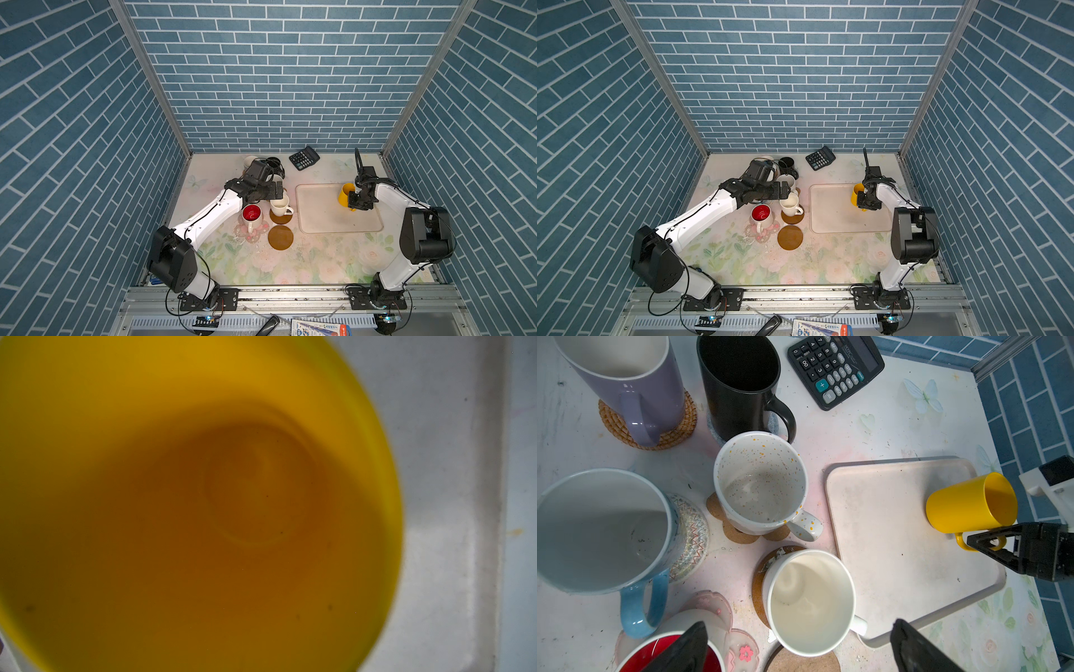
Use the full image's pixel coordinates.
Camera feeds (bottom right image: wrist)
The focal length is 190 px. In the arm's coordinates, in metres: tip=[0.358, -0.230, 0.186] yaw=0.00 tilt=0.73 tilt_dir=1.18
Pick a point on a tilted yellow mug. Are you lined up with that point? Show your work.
Tilted yellow mug: at (967, 505)
Going straight down, the gripper lands at: (771, 602)
Error right in the image ≈ 0.317 m
Error up in the image ≈ 0.110 m
Image right, in the arm's axes = (cos(yaw), sin(yaw)) = (cos(0.00), sin(0.00)) = (1.000, 0.000)
Image up, in the arm's axes = (-sin(yaw), cos(yaw)) = (0.000, 1.000)
Move = error right · image right + error up · image up = 0.317 · (1.000, 0.000) + 0.110 · (0.000, 1.000) = (0.317, 0.110) m
Target = tip + move = (0.358, -0.230) + (0.317, 0.110) = (0.675, -0.120) m
Length of the move = √(0.317² + 0.110²) = 0.336 m
Lined up (within 0.02 m)? 0.336 ≥ 0.02, so no
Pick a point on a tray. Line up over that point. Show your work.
Tray: at (885, 510)
Going straight down, the gripper lands at: (771, 602)
Error right in the image ≈ 0.230 m
Error up in the image ≈ 0.113 m
Image right, in the arm's axes = (cos(yaw), sin(yaw)) = (cos(0.00), sin(0.00)) = (1.000, 0.000)
Image up, in the arm's axes = (-sin(yaw), cos(yaw)) = (0.000, 1.000)
Move = error right · image right + error up · image up = 0.230 · (1.000, 0.000) + 0.113 · (0.000, 1.000) = (0.230, 0.113) m
Target = tip + move = (0.358, -0.230) + (0.230, 0.113) = (0.588, -0.117) m
Length of the move = √(0.230² + 0.113²) = 0.256 m
Lined up already (within 0.02 m)? 0.256 ≥ 0.02, so no
